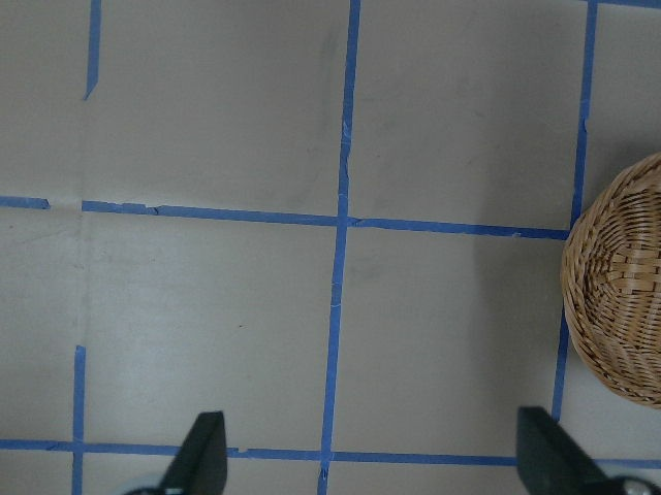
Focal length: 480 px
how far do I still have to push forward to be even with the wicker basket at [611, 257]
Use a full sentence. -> In the pointing direction, the distance still to close between the jaws and the wicker basket at [611, 257] is 321 mm.
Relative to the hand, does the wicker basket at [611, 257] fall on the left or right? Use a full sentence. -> From the hand's current position, the wicker basket at [611, 257] is to the right.
